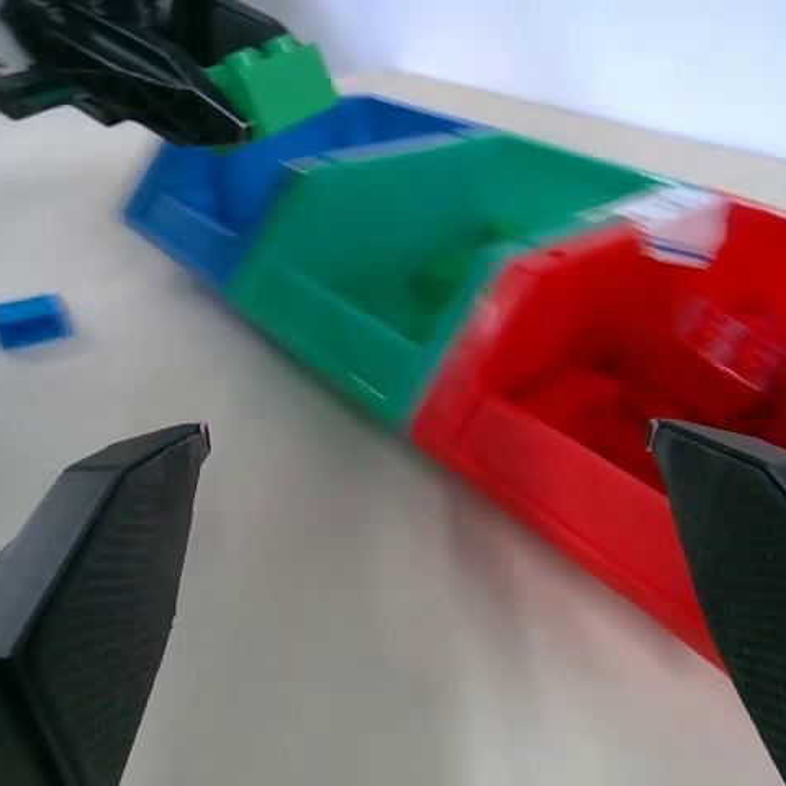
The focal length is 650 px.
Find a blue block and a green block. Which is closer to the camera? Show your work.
Blue block: pixel (22, 323), depth ~ 28.4 cm
Green block: pixel (280, 85), depth ~ 20.5 cm
Compare the depths: 20.5 < 28.4
Closer to the camera: green block
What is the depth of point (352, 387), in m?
0.23
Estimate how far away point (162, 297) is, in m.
0.33
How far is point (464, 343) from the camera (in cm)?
20.6
